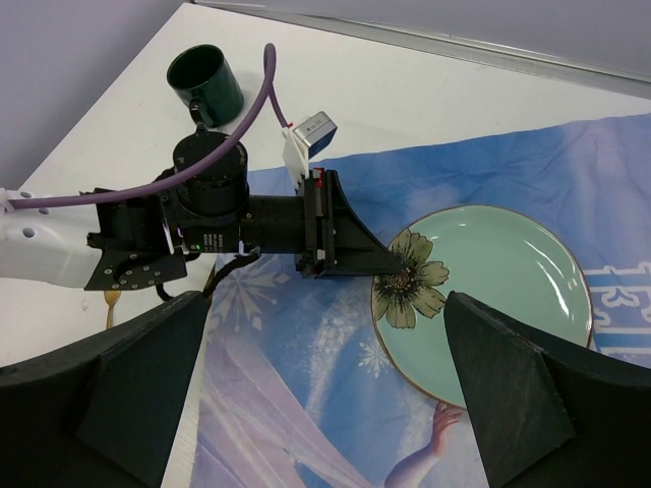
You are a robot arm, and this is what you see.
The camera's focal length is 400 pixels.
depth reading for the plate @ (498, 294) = 390 millimeters
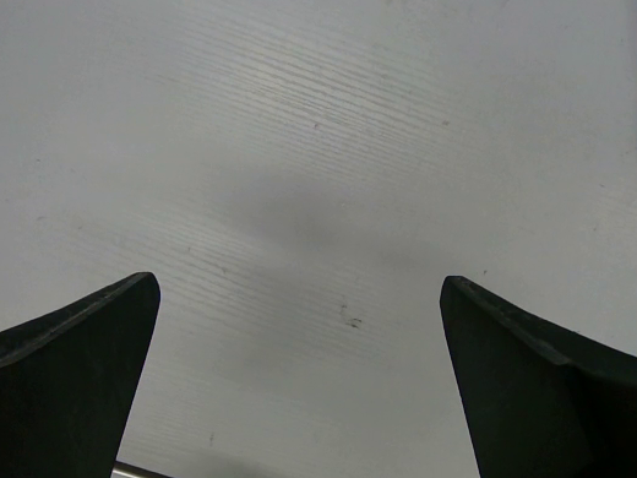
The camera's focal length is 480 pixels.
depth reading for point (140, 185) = 276 millimeters
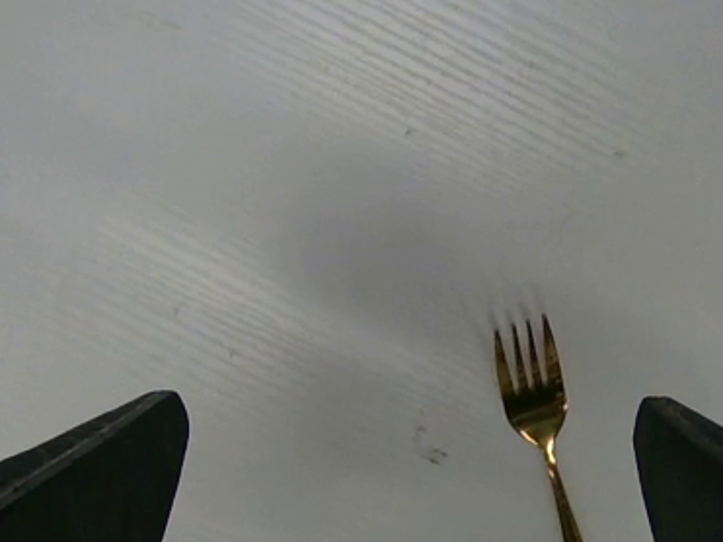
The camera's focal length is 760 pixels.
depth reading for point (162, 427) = 141 millimeters
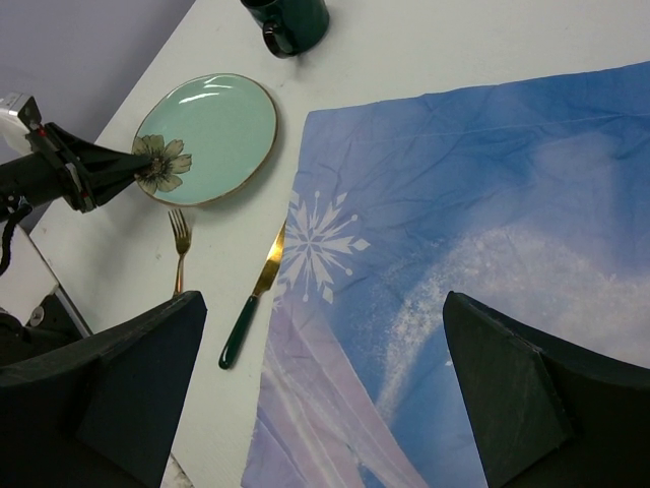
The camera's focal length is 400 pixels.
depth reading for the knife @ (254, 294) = 434 millimeters
